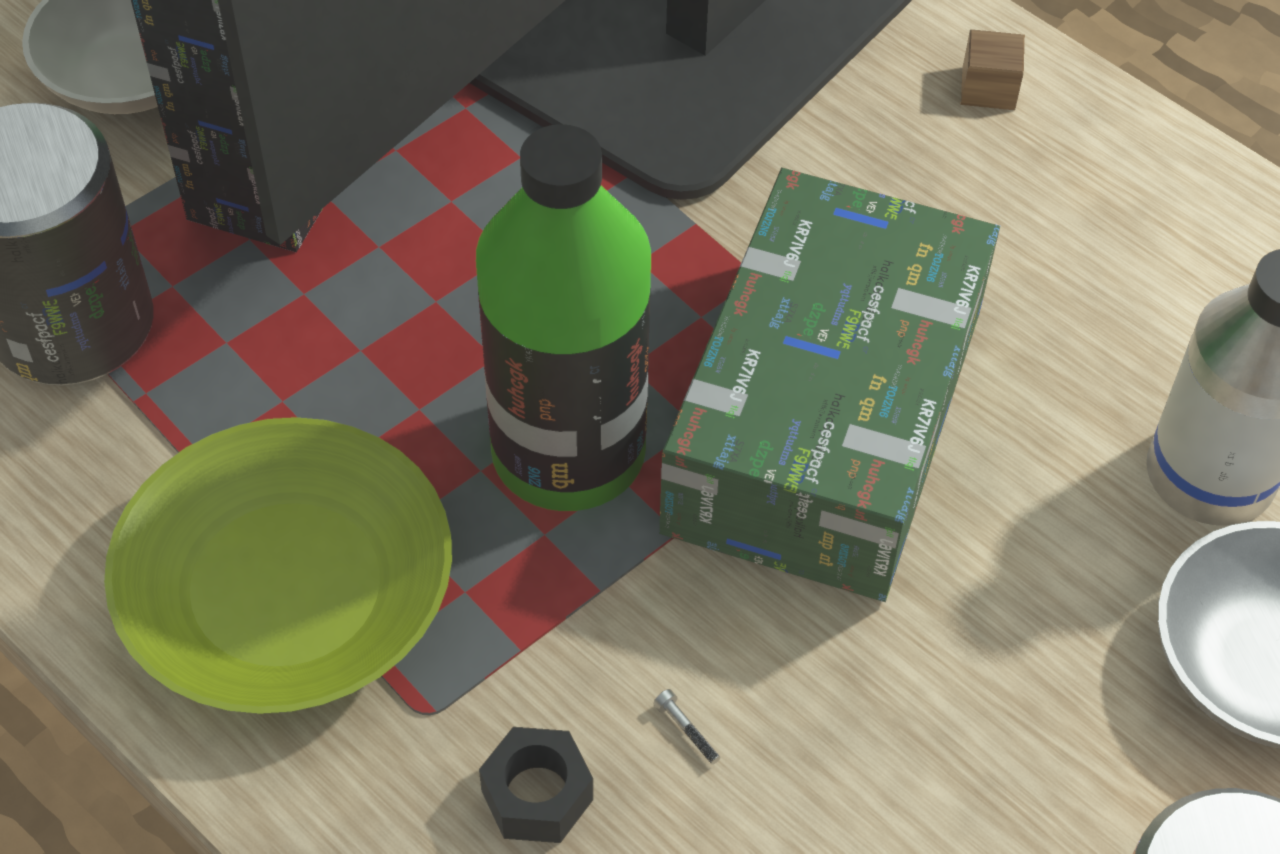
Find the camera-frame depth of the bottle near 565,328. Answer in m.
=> 0.785 meters
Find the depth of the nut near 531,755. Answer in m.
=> 0.813 meters
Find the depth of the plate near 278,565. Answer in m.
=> 0.868 meters
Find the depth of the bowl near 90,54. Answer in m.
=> 1.040 meters
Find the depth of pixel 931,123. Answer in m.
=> 1.026 meters
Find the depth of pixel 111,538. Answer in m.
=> 0.851 meters
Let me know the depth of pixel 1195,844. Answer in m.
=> 0.770 meters
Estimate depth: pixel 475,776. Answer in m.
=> 0.820 meters
